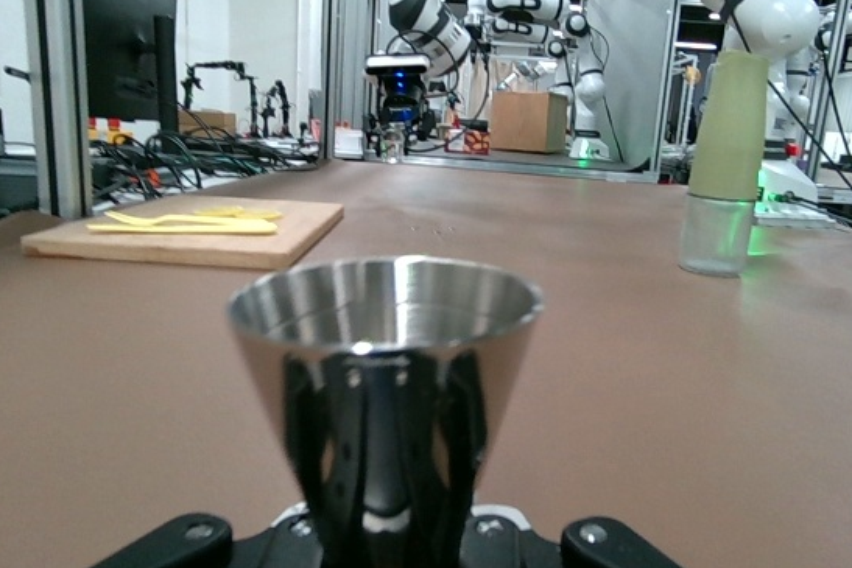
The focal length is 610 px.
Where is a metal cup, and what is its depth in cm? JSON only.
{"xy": [383, 360], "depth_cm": 7.2}
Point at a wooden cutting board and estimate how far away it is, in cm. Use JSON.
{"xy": [304, 224], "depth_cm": 69.1}
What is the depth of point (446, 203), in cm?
109.2
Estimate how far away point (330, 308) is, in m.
0.10
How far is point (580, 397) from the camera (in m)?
0.33
